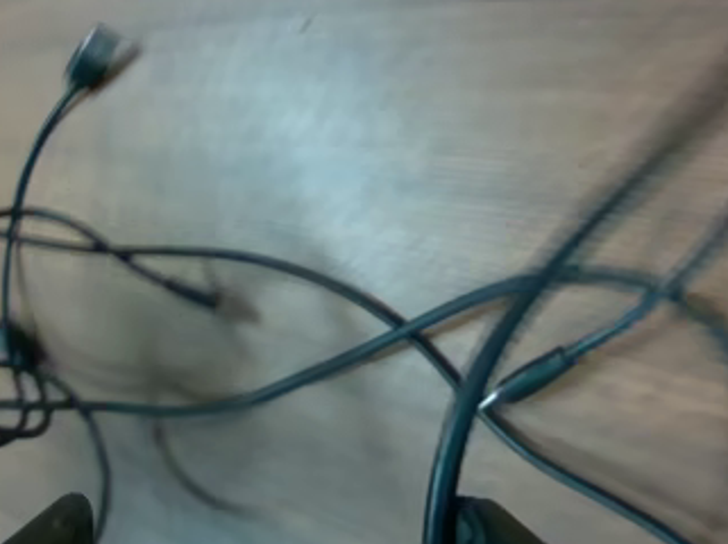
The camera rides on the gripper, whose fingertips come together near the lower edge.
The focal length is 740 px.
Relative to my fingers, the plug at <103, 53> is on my left.
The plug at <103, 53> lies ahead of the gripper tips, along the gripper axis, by 27.1 cm.
